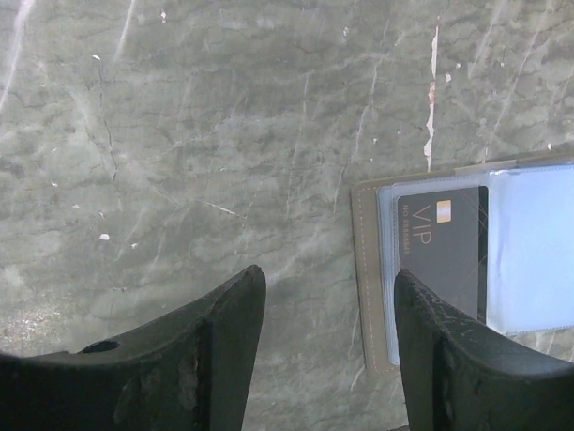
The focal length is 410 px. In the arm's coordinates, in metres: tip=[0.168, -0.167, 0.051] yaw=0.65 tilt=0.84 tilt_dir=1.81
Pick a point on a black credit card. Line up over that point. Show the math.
Black credit card: pixel (441, 222)
Where the gripper would land: (292, 251)
Error right in the image ≈ 0.072 m
Error up in the image ≈ 0.013 m
Image right, in the arm's axes = (cos(yaw), sin(yaw)) = (cos(0.65), sin(0.65)) = (0.796, 0.605)
Image up, in the arm's axes = (-sin(yaw), cos(yaw)) = (-0.605, 0.796)
Move = error right * image right + error up * image up = 0.072 * (0.796, 0.605) + 0.013 * (-0.605, 0.796) = (0.049, 0.054) m
Target = tip + move = (0.168, -0.167) + (0.049, 0.054) = (0.217, -0.113) m
Length of the move = sqrt(0.049^2 + 0.054^2) = 0.073 m
Lined up before the move (within 0.02 m)? 0.073 >= 0.02, so no
